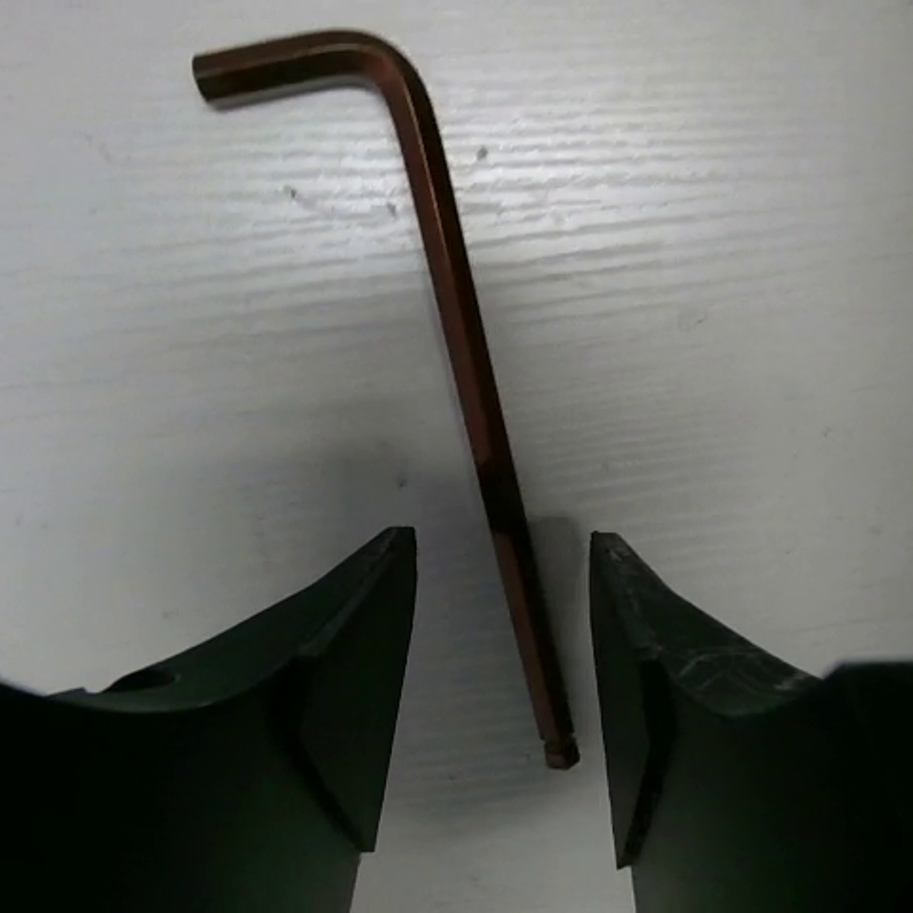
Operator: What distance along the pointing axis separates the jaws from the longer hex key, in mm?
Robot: 60 mm
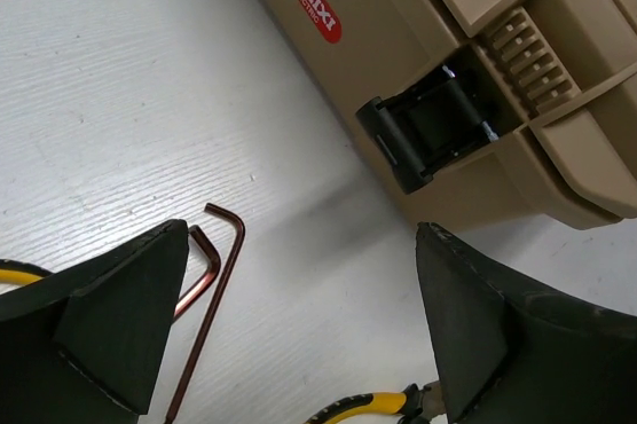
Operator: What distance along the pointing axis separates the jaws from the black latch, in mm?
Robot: 84 mm
